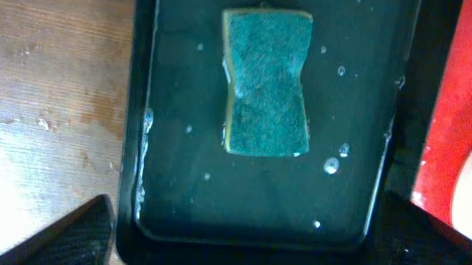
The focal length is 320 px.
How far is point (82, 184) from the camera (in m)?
0.229
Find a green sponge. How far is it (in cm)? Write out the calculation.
Location: (265, 33)
Edges: (267, 9), (267, 155)
Size in pixels = 155 − 9 = 146 px
Physical size ≈ 9.1 cm
Distance = focal length × physical size ÷ size in pixels = 320 × 9.1 ÷ 146 = 19.9 cm
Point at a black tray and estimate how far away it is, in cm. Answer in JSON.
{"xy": [206, 224], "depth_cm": 24.2}
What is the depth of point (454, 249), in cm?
6.5
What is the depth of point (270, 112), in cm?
20.5
